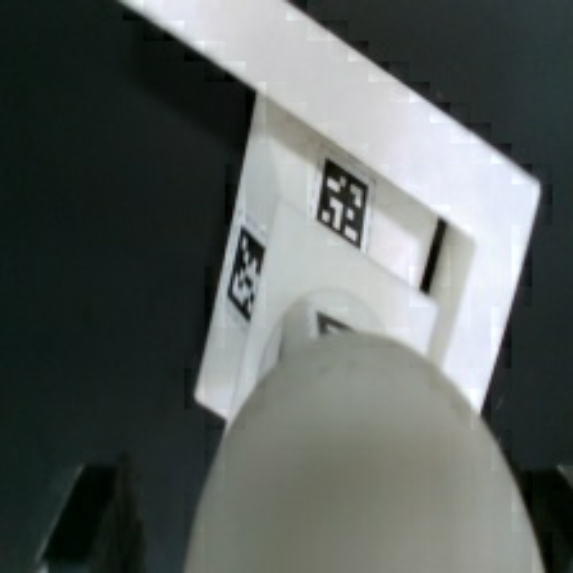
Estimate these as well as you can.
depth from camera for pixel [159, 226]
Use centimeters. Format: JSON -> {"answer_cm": 18.8}
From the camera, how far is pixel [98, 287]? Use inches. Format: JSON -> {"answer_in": 7.5}
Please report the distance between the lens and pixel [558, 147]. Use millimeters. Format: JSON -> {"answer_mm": 187}
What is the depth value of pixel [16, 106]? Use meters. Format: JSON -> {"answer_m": 0.181}
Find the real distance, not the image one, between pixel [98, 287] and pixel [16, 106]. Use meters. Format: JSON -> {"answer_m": 0.057}
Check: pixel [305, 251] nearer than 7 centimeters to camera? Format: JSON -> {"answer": false}
